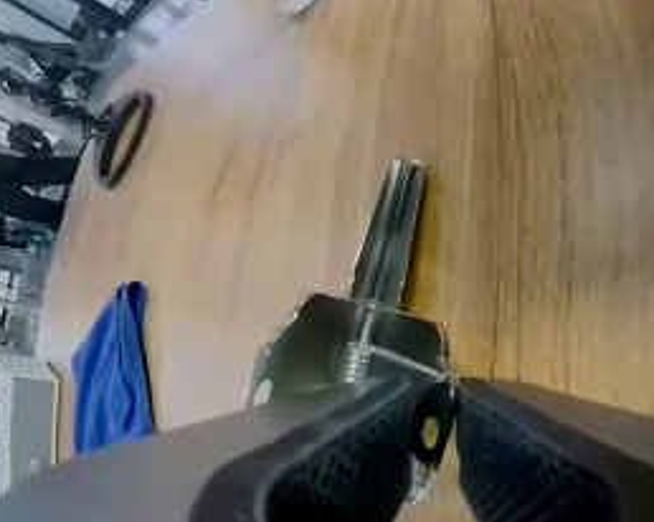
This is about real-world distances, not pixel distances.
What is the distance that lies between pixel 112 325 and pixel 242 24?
31.6 cm

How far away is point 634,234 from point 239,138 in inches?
10.69

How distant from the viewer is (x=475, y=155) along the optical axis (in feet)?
0.486

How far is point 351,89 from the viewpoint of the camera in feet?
0.702

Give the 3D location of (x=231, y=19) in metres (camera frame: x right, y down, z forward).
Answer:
(-0.120, -0.264, 0.388)

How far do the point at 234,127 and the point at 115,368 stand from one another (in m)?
0.221

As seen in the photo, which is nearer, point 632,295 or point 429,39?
point 632,295

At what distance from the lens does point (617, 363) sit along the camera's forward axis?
0.098m

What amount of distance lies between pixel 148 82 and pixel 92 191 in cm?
19.4

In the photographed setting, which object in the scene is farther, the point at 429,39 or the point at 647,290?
the point at 429,39

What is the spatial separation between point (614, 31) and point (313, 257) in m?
0.180

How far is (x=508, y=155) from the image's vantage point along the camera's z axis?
13.7 centimetres

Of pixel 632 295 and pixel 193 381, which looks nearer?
pixel 632 295

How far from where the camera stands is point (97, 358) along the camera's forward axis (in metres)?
0.357

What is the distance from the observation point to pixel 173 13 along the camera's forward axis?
2.743 m

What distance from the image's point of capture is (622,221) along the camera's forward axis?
102mm

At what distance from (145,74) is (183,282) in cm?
46.0

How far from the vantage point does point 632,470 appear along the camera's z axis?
0.049 meters

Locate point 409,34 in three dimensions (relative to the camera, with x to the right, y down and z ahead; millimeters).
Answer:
(42, -130, 191)

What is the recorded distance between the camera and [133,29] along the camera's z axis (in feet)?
12.029

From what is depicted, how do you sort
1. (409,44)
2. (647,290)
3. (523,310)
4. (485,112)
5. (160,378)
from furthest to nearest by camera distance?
(160,378)
(409,44)
(485,112)
(523,310)
(647,290)

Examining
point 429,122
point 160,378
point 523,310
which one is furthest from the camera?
point 160,378

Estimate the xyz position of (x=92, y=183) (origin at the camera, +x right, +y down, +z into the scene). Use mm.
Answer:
(-394, -114, 617)
